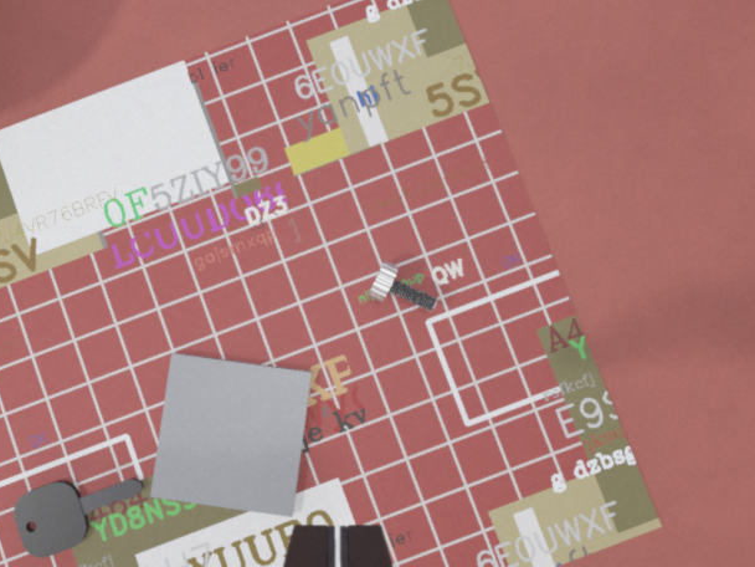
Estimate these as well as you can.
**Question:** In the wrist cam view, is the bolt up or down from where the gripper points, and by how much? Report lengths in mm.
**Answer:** Up: 45 mm.

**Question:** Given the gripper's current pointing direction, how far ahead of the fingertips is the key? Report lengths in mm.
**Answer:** 85 mm.

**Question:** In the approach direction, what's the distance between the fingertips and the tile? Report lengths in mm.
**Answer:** 88 mm.

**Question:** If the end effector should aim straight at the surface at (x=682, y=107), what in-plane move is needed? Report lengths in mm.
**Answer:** Right: 135 mm / up: 113 mm.

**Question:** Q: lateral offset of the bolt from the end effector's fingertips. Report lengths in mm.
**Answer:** Right: 23 mm.

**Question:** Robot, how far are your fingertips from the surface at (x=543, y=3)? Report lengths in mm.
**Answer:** 213 mm.

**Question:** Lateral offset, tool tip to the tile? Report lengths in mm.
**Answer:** Left: 39 mm.

